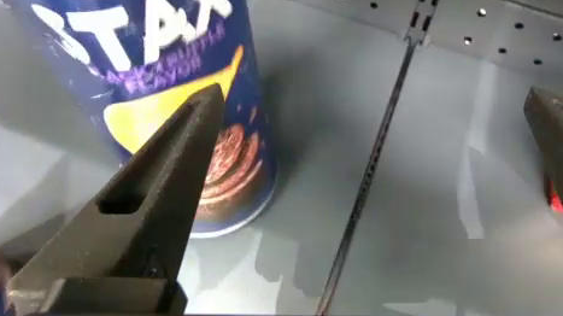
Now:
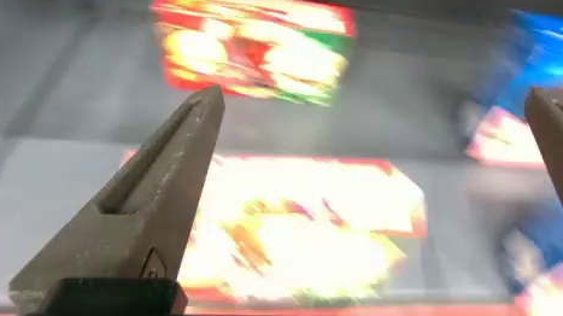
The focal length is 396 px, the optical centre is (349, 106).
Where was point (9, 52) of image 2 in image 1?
[323, 85]
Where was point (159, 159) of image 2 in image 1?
on the gripper
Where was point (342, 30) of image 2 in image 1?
out of view
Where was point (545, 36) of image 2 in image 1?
out of view
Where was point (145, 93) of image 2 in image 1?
[507, 204]
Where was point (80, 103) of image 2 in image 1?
[417, 201]
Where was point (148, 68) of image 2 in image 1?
[507, 152]
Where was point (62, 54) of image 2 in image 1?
[386, 101]
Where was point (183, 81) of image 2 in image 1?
out of view
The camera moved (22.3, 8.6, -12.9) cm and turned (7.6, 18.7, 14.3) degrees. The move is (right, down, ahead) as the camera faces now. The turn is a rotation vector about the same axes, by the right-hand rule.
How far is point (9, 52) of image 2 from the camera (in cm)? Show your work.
Same point in image 1: (323, 85)
Lens distortion: small
Corrected for the turn = (323, 85) rotated by (-7.6, -18.7, -14.3) degrees = (188, 163)
Parallax in x = 188 - 9 = 179 px
Pixels from centre = 188 - 349 = -161 px
Depth = (focal length · move right - pixels from centre · move ahead) / parallax = (396 · 22.3 - (-161) · (-12.9)) / 179 = (8830.8 - 2076.9) / 179 = 6753.9 / 179 = 37.7 cm
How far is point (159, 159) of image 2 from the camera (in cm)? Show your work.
Same point in image 1: it moves with the camera, so can't triangulate
Depth ≈ 8.7 cm
